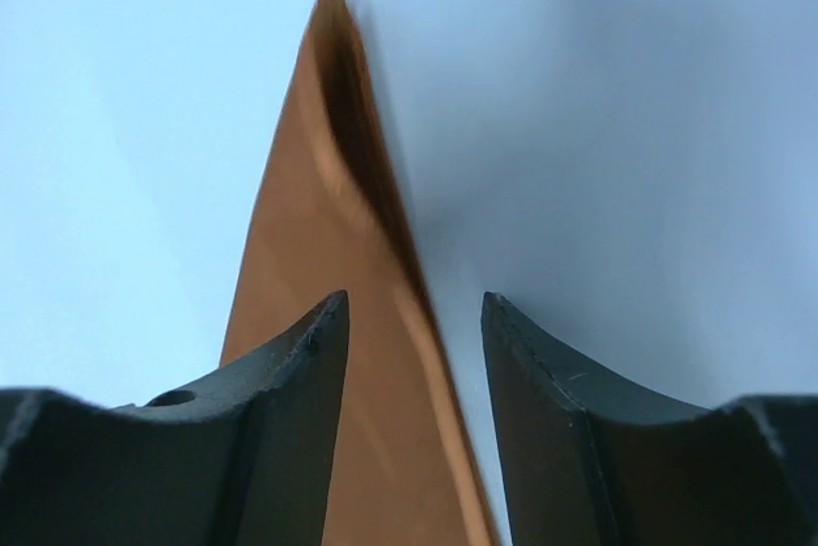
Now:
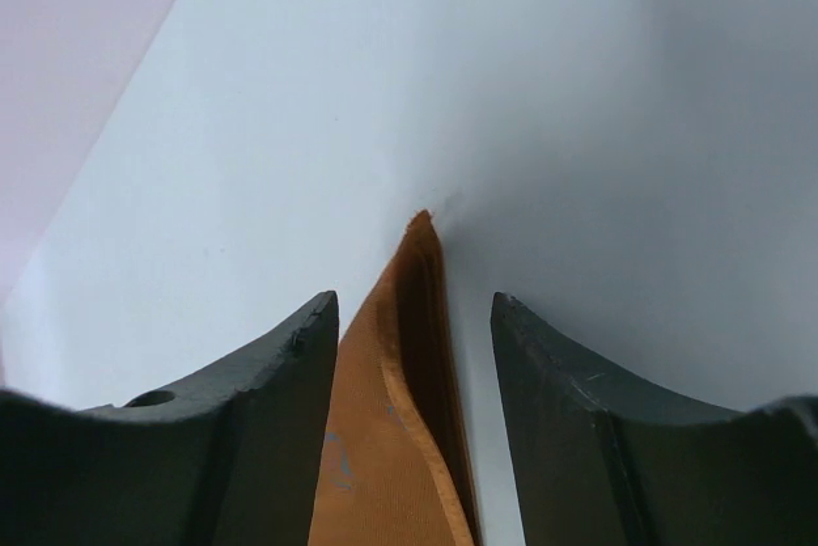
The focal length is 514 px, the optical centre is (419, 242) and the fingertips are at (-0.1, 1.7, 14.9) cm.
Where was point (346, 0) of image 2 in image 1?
out of view
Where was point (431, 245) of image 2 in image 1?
[347, 28]
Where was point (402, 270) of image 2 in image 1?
[321, 50]
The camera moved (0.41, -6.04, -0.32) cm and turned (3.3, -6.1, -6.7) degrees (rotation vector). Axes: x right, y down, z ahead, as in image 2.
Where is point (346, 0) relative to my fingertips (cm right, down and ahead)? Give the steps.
Match in image 1: out of view, so can't triangulate
Estimated depth ≈ 19.1 cm
Right of the camera = (x − centre x) × depth ÷ focal length = (346 − 419) × 19.1 ÷ 514 = -2.7 cm
Down from the camera = (y − centre y) × depth ÷ focal length = (0 − 242) × 19.1 ÷ 514 = -9.0 cm
Offset = (right, down, depth) − fingertips = (-2.7, -9.0, 19.1) − (-0.1, 1.7, 14.9) = (-2.6, -10.7, 4.2) cm
Would the fingertips close on that exact spot? no
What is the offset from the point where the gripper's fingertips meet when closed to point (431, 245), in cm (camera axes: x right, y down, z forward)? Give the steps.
Match in image 1: (347, 28)
Lens distortion: small
With the camera's turn undone = (347, 28) rotated by (-3.3, 6.1, 6.7) degrees = (426, 60)
Shift in y = 60 − 245 = -185 px
Pixels from centre = 60 − 242 = -182 px
Depth = (focal length × move down − pixels from centre × move ahead) ÷ shift = (514 × (-6.04) − (-182) × (-0.32)) ÷ (-185) = (-3104.56 − 58.24) ÷ (-185) = -3162.8 ÷ (-185) = 17.1 cm
Right of the camera = (x − centre x) × depth ÷ focal length = (431 − 419) × 17.1 ÷ 514 = 0.4 cm
Down from the camera = (y − centre y) × depth ÷ focal length = (245 − 242) × 17.1 ÷ 514 = 0.1 cm
Offset = (right, down, depth) − fingertips = (0.4, 0.1, 17.1) − (-0.1, 1.7, 14.9) = (0.5, -1.6, 2.2) cm
Would the fingertips close on that exact spot? no
